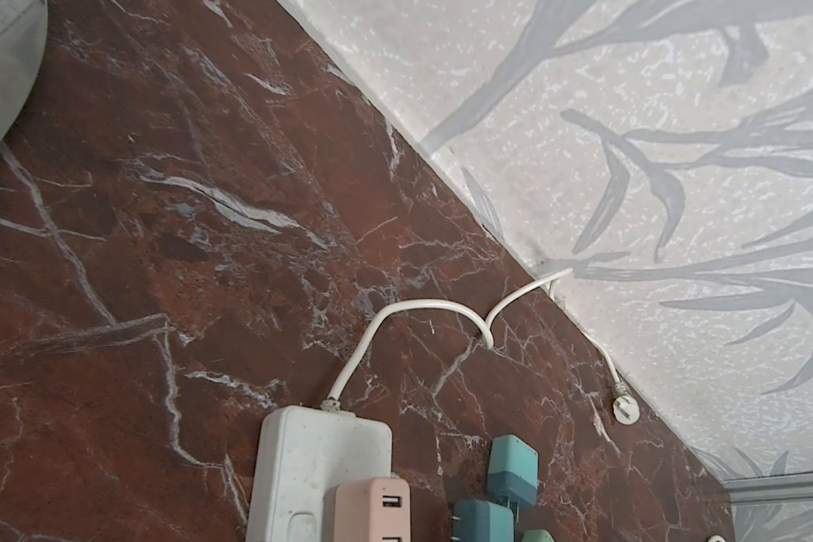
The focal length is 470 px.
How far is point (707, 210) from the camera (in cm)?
50.2
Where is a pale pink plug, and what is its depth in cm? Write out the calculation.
Pixel: (371, 522)
Endpoints: (334, 526), (409, 525)
Size in pixels = √((409 - 334)² + (526 - 525)²) = 75 px
Physical size ≈ 3.9 cm
Distance = focal length × physical size / size in pixels = 470 × 3.9 / 75 = 24.4 cm
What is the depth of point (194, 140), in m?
0.31
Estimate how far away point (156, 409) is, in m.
0.24
